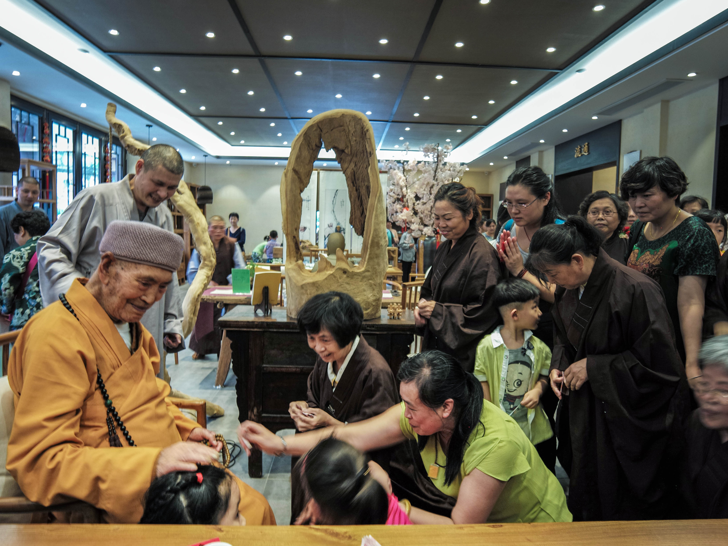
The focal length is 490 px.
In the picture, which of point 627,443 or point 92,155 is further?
point 92,155

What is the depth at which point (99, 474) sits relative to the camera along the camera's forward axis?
1.13 metres

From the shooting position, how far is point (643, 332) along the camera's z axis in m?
1.58

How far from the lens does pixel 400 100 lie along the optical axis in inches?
296

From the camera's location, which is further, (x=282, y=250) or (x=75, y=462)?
(x=282, y=250)

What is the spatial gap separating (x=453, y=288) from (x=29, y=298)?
214cm

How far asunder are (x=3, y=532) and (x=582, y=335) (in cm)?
165

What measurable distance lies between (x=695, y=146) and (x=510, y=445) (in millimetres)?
6479

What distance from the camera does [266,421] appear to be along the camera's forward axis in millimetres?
2699

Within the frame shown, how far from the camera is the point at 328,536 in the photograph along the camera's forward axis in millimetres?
984

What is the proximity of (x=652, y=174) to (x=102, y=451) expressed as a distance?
2.05m

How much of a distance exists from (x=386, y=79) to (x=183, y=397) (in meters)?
5.06

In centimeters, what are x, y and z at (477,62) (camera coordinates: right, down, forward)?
(135, -250, 583)

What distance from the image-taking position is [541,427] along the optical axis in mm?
2193

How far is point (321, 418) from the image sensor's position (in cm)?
171

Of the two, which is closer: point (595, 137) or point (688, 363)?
point (688, 363)

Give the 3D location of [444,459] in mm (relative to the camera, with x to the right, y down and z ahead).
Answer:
(240, 555, 1464)

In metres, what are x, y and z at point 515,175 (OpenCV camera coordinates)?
(0.72, -0.47, 2.35)

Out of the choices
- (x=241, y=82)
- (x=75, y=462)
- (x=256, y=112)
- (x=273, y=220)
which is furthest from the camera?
(x=273, y=220)

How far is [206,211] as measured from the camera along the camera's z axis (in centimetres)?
1463

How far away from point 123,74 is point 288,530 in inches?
294

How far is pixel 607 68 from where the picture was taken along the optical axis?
19.8ft

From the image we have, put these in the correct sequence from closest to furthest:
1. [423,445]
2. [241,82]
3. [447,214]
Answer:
1. [423,445]
2. [447,214]
3. [241,82]
